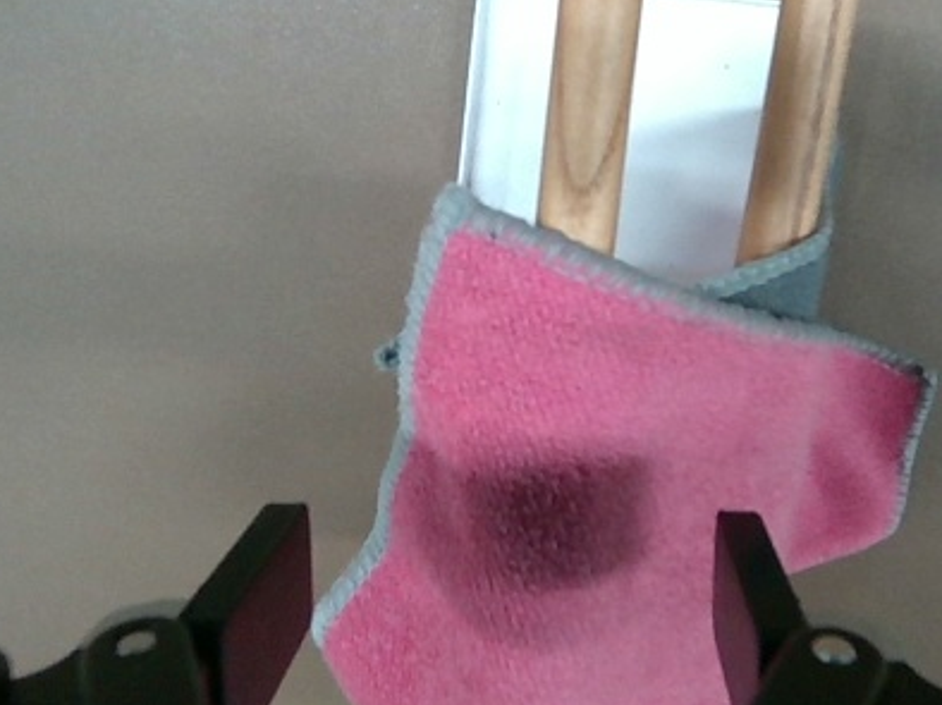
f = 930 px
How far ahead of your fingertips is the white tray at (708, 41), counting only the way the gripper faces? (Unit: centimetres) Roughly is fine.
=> 12
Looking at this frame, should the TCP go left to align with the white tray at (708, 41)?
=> nope
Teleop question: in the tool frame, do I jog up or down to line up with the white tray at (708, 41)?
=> up
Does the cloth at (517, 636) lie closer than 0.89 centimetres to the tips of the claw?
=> nope
